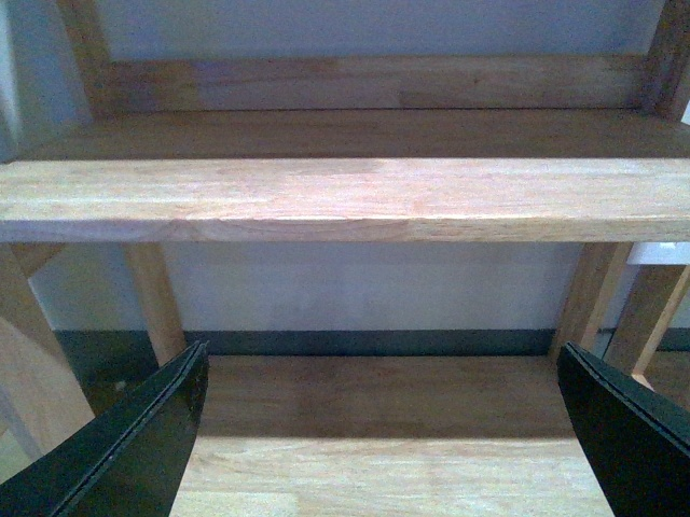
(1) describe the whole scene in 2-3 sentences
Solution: The camera faces a wooden shelving unit, with one thick board across the upper part of the view and another lower down, both empty where visible. A pale wall shows behind it, with a dark strip near its base. Two black gripper fingers reach in from the lower left and lower right with nothing between them.
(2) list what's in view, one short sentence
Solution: Wooden shelves with upright posts, a pale wall with a dark strip along its base, two black gripper fingers, and a small white object at the right edge.
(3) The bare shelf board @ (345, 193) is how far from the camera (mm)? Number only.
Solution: 303
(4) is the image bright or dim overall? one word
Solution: Dim
